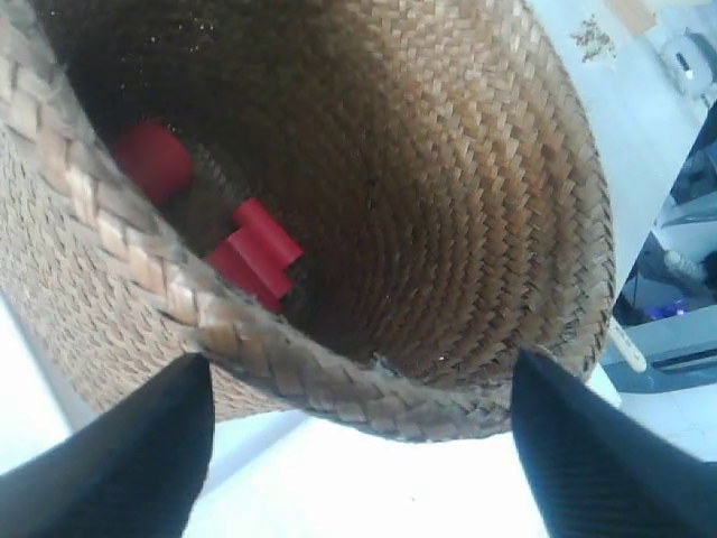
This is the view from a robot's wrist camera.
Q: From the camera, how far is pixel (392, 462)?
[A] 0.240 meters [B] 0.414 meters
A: [B]
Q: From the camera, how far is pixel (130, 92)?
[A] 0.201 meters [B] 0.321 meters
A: [B]
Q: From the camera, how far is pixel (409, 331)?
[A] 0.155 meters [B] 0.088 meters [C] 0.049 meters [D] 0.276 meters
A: [D]
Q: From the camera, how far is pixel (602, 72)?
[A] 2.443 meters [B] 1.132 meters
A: [B]
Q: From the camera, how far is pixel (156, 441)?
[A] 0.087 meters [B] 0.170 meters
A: [A]
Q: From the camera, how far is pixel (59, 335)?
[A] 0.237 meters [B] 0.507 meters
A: [A]
